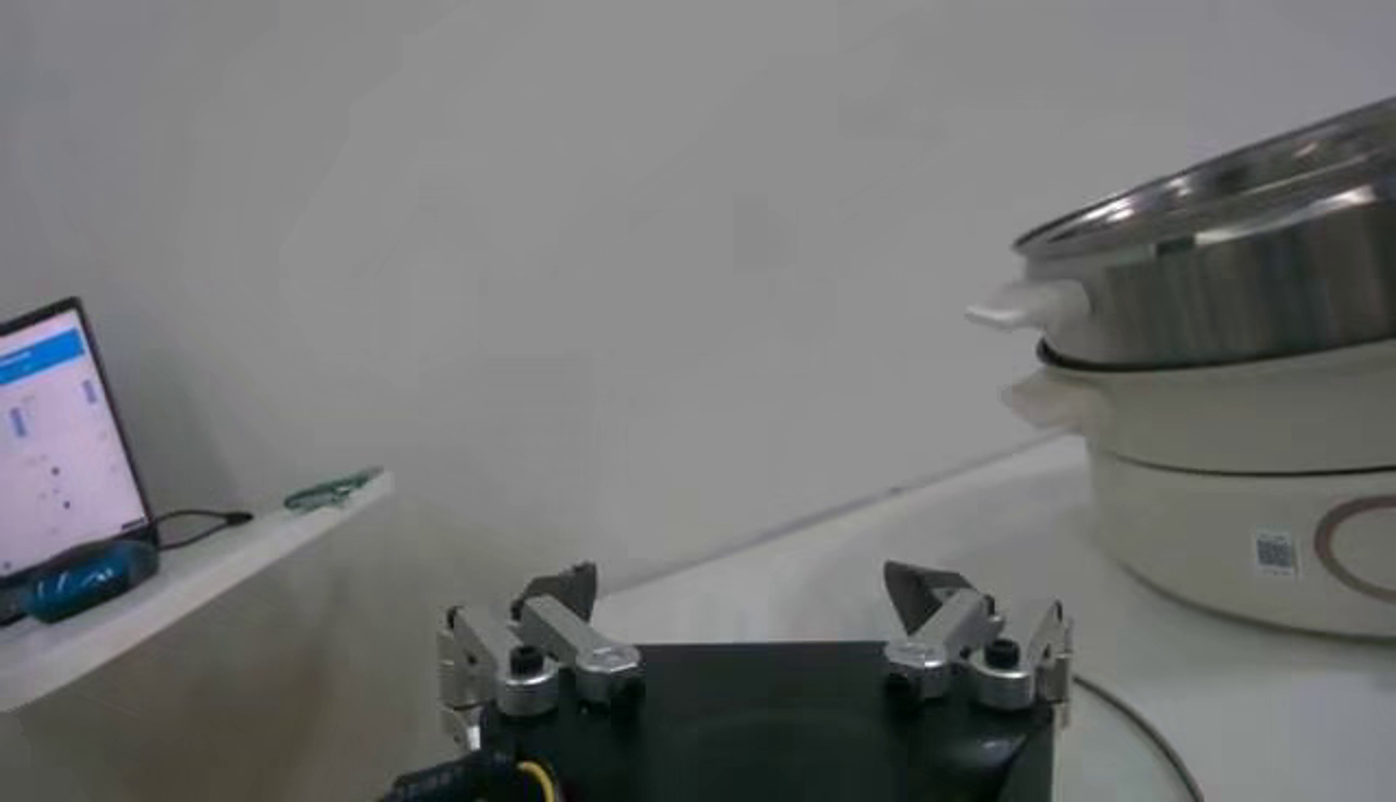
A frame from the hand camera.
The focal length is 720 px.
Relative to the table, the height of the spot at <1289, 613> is 2 cm.
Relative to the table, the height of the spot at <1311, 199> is 21 cm.
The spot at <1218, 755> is 0 cm above the table.
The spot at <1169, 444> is 10 cm above the table.
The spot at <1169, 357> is 15 cm above the table.
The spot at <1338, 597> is 3 cm above the table.
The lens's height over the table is 26 cm.
